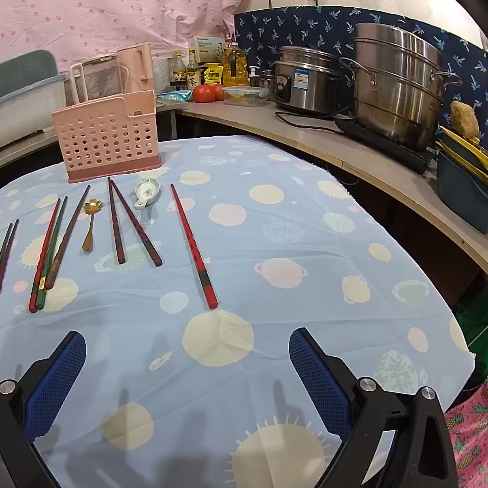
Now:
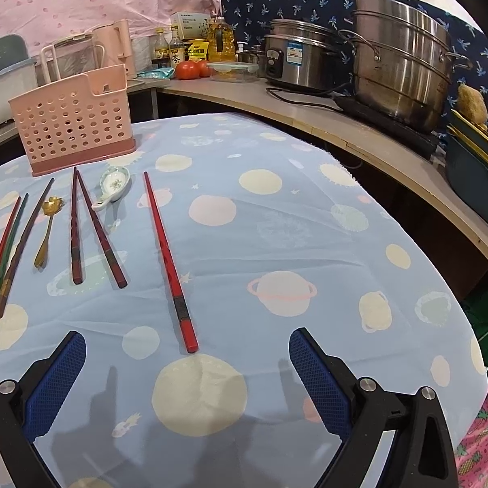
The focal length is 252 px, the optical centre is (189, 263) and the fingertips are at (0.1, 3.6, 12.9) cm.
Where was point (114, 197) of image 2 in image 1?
[148, 202]
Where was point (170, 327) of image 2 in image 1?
[196, 292]
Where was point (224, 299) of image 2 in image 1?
[236, 275]
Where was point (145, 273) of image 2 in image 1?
[176, 257]
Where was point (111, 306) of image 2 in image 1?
[150, 279]
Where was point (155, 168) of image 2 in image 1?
[180, 181]
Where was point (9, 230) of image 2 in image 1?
[53, 224]
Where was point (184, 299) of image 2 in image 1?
[207, 272]
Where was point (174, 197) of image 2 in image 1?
[197, 204]
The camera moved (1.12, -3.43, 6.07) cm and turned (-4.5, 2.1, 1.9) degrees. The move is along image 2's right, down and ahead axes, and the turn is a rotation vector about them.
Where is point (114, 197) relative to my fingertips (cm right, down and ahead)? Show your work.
Match in image 1: (148, 202)
Lens distortion: too large to triangulate
Depth by eye ≈ 25.5 cm
Right of the camera ≈ -8.0 cm
Down from the camera ≈ -7.1 cm
Offset = (right, down, depth) - fingertips = (-8.0, -7.1, 25.5) - (0.1, 3.6, 12.9) = (-8.1, -10.7, 12.6) cm
Between the fingers? no
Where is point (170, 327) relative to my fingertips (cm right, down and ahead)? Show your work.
Match in image 1: (196, 292)
Lens distortion: small
Corrected for the turn = (196, 292) rotated by (4.5, -2.1, -1.9) degrees = (187, 272)
Shift in y = 272 - 327 = -55 px
Pixels from centre = 272 - 263 = 9 px
Depth = (focal length * move down - pixels from centre * move ahead) / shift = (252 * (-3.43) - 9 * 6.07) / (-55) = (-864.36 - 54.63) / (-55) = -918.99 / (-55) = 16.7 cm
Right of the camera = (x - centre x) * depth / focal length = (170 - 189) * 16.7 / 252 = -1.3 cm
Down from the camera = (y - centre y) * depth / focal length = (327 - 263) * 16.7 / 252 = 4.2 cm
Offset = (right, down, depth) - fingertips = (-1.3, 4.2, 16.7) - (0.1, 3.6, 12.9) = (-1.4, 0.6, 3.8) cm
Between the fingers? no
